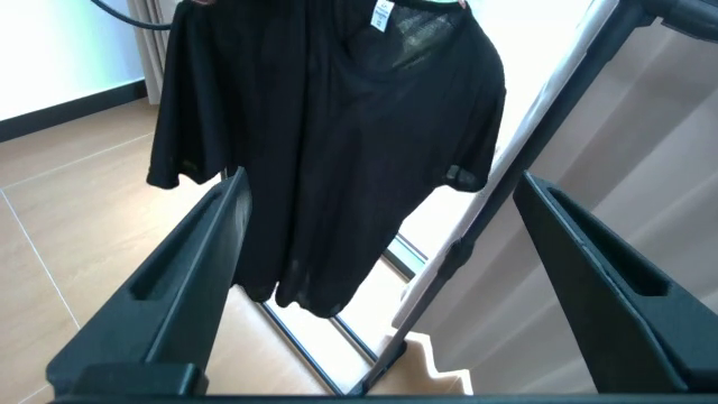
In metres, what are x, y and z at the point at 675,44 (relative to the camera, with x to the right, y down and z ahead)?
(0.378, -0.185, 0.424)

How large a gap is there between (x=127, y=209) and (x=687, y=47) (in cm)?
162.1

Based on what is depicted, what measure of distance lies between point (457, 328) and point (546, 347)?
0.280 metres

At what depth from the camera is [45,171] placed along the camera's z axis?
4.670ft

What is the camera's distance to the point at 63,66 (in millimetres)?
1500

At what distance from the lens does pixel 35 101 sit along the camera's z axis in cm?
151.6

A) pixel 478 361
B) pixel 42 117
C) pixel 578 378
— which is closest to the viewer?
pixel 578 378

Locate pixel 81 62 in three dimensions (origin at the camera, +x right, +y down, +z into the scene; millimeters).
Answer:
(-1186, -595, 1530)

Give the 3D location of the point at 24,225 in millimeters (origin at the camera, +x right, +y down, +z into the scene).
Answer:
(-1192, 87, 1271)

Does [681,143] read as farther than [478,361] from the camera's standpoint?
No

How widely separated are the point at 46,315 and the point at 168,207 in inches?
20.31

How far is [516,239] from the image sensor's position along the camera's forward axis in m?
0.766

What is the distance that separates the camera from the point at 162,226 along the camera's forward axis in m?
1.375

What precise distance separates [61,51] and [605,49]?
75.73 inches

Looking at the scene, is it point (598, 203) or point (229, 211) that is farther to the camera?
point (598, 203)

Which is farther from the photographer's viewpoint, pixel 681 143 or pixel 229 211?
pixel 681 143

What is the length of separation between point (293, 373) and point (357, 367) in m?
0.207

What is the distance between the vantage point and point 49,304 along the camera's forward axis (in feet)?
3.679

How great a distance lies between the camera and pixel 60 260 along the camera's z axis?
1216mm

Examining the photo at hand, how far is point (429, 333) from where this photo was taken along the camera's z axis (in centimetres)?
122.4

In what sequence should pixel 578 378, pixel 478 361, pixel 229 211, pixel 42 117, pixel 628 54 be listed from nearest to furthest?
pixel 229 211
pixel 628 54
pixel 578 378
pixel 478 361
pixel 42 117

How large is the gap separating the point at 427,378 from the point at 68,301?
1191 mm

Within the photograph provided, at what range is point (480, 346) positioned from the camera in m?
1.052
